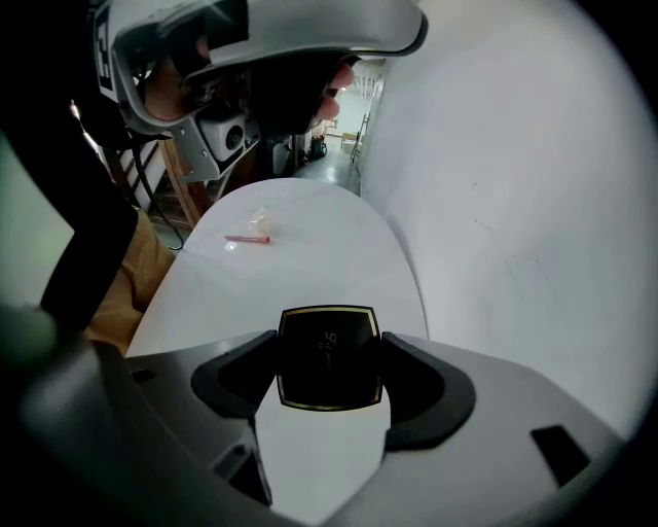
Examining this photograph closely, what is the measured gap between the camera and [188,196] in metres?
0.761

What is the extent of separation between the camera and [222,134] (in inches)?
2.85

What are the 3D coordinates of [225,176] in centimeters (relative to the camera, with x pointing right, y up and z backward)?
(-103.8, 83.5, -129.1)

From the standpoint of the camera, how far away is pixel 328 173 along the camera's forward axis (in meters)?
2.544

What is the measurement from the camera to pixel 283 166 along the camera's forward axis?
2.047 meters

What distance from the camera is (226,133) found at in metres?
0.075

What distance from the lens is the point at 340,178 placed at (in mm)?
2468

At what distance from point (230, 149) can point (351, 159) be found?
3.807 metres

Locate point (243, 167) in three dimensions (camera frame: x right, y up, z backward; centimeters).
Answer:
(-96.2, 103.6, -147.2)

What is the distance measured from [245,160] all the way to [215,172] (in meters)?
1.956

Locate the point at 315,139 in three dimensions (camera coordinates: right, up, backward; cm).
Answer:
(-29.4, 259.6, -287.5)

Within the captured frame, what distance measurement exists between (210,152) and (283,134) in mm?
56

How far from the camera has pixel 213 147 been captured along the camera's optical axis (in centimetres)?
7.5

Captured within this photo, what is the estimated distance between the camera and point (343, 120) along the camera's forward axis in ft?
10.610

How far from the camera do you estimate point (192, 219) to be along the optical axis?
0.853 m
